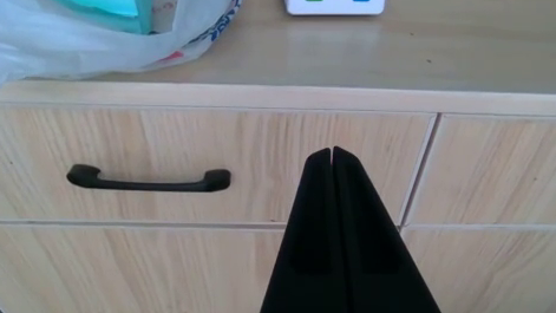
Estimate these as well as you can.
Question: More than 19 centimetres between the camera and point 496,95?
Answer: yes

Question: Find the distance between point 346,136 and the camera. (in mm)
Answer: approx. 305 millimetres

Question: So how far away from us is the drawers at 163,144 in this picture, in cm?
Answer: approx. 32 centimetres

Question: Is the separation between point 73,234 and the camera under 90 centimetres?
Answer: yes

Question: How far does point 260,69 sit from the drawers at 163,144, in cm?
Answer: approx. 10 centimetres

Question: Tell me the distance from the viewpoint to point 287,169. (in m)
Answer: approx. 0.33 metres

